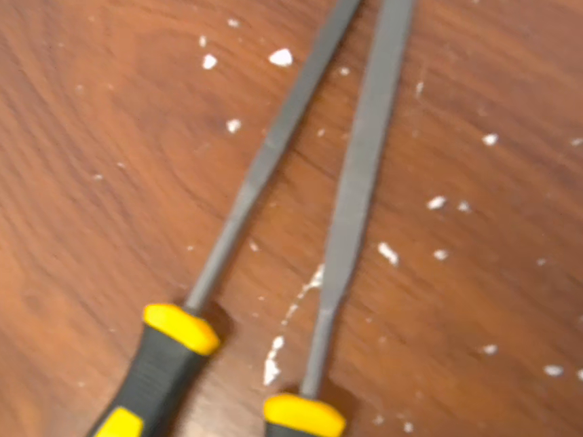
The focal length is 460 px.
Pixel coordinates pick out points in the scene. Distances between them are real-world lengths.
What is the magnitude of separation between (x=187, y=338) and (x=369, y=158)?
0.059 metres

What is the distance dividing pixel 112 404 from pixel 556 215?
0.354 feet

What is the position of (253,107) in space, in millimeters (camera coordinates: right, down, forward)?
(-10, -26, 124)

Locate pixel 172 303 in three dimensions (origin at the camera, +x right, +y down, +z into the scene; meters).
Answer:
(-0.030, 0.020, 0.111)

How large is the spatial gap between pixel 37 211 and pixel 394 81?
98 mm

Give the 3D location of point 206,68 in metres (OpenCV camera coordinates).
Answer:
(-0.023, -0.037, 0.128)

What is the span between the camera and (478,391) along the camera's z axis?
10.2cm

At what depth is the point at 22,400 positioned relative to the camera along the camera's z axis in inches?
4.19

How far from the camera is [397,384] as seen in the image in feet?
0.338

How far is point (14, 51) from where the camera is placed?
0.437 ft

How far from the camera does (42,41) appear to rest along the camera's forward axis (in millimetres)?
134

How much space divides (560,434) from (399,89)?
0.270ft

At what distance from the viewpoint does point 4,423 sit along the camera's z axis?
0.105 m

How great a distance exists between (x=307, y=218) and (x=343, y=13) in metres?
0.051

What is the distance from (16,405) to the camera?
106 mm

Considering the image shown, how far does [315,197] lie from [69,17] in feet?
0.287

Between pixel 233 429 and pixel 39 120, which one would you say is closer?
pixel 233 429

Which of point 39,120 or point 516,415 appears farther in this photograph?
point 39,120

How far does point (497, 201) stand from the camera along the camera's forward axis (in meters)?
0.113

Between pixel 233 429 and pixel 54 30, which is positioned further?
pixel 54 30

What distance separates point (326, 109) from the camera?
122 mm
